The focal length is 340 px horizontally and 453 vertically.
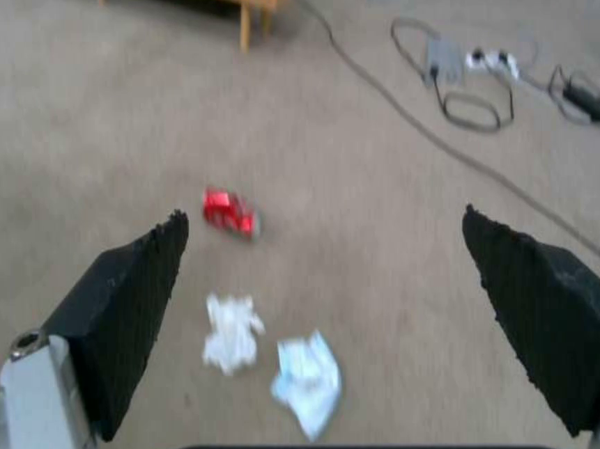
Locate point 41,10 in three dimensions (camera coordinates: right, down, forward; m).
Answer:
(-1.037, -0.647, 1.352)

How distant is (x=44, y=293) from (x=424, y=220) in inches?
32.05

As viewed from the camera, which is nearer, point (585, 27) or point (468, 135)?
point (468, 135)

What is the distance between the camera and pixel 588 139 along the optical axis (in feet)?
3.749

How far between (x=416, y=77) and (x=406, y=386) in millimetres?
999

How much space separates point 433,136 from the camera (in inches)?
42.02

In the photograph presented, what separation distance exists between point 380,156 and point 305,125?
0.780ft

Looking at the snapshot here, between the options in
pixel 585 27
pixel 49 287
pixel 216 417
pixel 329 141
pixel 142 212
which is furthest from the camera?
pixel 585 27

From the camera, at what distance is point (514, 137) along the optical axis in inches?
43.52

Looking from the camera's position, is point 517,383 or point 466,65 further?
point 466,65

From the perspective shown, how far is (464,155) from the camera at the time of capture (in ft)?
3.330

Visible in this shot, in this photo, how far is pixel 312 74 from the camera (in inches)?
48.68

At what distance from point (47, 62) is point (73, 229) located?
675mm

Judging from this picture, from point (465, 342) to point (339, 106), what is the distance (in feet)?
2.259

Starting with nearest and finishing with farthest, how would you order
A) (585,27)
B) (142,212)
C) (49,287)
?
(49,287), (142,212), (585,27)

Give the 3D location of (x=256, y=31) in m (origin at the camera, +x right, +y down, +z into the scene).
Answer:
(-0.182, -0.609, 1.418)

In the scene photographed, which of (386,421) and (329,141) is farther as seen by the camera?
(329,141)

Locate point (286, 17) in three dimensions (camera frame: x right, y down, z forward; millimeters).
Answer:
(-61, -717, 1554)

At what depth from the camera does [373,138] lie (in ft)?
3.368

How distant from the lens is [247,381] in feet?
1.845

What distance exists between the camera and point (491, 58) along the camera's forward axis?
1.380 metres

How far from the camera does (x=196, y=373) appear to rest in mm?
563

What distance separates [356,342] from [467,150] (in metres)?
0.666
